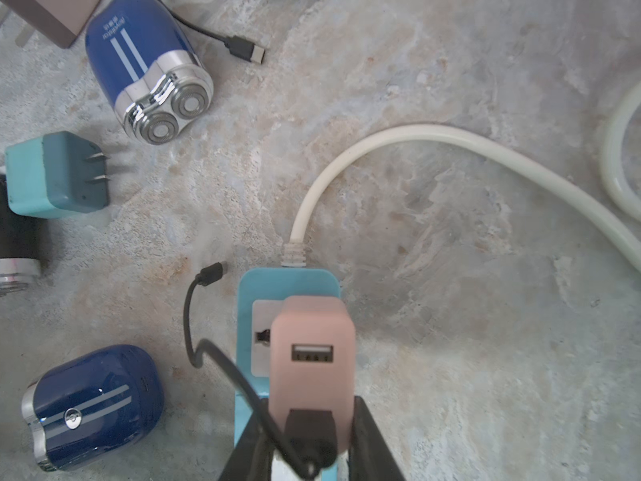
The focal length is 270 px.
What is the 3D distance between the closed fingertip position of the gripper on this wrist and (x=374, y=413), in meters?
0.075

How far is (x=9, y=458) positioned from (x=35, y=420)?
0.091m

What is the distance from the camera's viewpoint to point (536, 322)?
0.144 metres

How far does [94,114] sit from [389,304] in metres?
0.227

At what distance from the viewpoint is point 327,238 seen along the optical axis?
159mm

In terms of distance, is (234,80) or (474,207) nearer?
(474,207)

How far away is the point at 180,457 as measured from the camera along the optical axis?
0.161 m

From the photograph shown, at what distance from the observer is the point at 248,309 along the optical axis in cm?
12.5

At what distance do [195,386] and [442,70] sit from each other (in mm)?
227

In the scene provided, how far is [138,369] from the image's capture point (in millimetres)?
150

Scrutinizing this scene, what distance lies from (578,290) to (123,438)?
0.838ft

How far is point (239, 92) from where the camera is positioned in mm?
171

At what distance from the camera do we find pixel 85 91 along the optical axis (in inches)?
7.23

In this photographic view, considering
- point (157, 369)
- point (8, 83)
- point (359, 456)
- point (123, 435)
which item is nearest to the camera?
point (359, 456)

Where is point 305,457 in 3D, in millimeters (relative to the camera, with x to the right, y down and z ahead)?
(-4, 51, 65)

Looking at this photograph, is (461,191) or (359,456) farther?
(461,191)

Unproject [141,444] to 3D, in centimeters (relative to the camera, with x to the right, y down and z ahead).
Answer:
(-11.7, 12.4, 16.4)

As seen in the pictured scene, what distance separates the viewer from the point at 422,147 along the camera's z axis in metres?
0.156

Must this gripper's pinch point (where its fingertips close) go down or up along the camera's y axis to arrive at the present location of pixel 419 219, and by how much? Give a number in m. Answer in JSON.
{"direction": "up", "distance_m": 0.066}

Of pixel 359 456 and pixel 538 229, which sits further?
pixel 538 229

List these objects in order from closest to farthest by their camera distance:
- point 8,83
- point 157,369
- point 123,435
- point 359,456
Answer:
point 359,456 → point 123,435 → point 157,369 → point 8,83

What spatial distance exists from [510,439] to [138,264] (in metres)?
0.237

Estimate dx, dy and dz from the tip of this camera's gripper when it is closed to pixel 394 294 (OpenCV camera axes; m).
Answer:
(0.045, -0.027, 0.060)

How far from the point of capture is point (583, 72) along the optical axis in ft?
0.492

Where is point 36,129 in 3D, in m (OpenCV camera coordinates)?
(-0.203, -0.074, 0.187)

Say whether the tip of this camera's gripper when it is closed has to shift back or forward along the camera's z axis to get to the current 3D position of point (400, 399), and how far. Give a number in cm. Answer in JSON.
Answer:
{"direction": "forward", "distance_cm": 5.6}

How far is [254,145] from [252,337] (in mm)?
107
